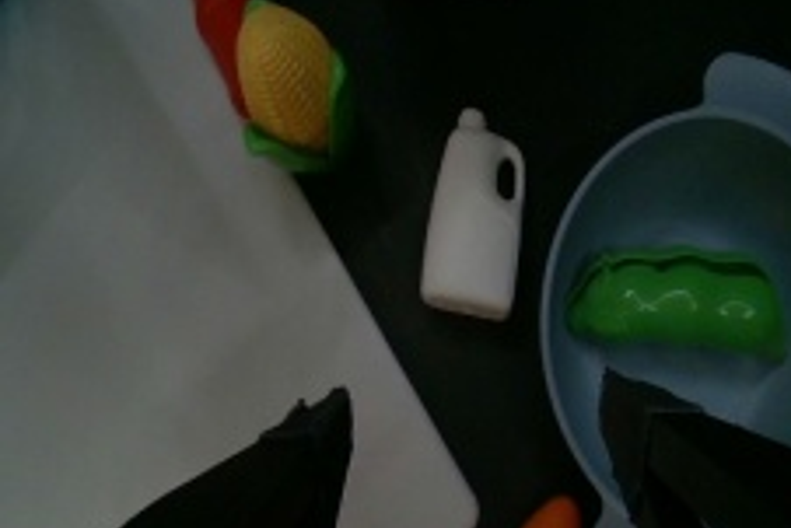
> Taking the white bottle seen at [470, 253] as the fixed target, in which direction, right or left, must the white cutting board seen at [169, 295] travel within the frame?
right
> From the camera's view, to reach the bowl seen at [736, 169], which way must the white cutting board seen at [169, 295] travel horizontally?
right
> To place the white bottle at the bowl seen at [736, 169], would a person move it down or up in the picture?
up
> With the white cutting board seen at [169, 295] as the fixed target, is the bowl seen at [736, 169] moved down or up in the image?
down
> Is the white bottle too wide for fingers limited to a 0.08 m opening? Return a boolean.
false
